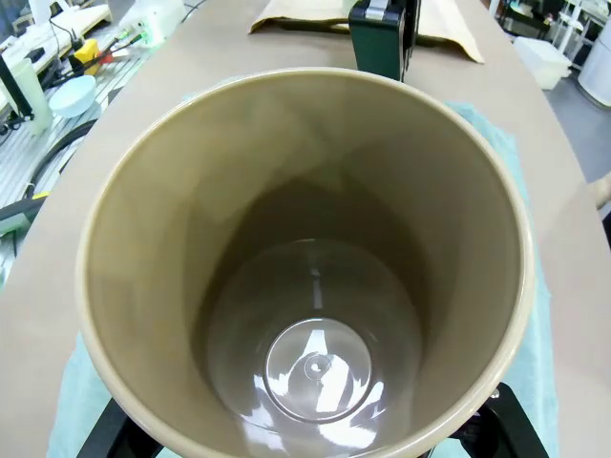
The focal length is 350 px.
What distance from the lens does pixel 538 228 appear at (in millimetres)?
267

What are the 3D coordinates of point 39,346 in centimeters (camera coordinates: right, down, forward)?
(-21.8, 8.8, 20.9)

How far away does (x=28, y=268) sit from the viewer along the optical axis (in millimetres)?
246

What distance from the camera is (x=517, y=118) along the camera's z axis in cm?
34.9

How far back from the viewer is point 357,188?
12.8cm

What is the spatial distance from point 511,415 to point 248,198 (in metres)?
0.113

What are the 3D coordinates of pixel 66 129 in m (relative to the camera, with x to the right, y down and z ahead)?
(-0.500, -0.222, 0.562)

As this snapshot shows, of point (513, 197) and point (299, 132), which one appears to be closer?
point (513, 197)

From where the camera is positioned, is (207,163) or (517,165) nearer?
(207,163)

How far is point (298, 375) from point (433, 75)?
394 mm

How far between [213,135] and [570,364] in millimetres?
286

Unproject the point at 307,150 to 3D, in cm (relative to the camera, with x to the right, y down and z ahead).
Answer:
(-0.1, -3.1, 12.0)

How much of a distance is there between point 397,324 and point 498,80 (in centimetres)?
42.5

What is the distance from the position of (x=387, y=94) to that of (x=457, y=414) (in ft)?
0.286

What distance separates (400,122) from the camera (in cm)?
10.1

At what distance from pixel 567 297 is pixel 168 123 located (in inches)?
12.04

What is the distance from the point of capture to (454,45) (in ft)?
1.450

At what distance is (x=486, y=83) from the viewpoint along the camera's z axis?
38.6 cm

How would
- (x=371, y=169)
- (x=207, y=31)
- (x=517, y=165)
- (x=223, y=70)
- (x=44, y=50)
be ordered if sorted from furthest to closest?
(x=44, y=50) > (x=207, y=31) > (x=223, y=70) > (x=517, y=165) > (x=371, y=169)

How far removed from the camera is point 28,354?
0.204 m

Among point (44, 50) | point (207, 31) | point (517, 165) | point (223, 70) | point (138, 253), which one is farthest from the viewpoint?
point (44, 50)

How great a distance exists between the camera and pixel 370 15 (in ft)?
0.492

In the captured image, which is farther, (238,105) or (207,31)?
(207,31)
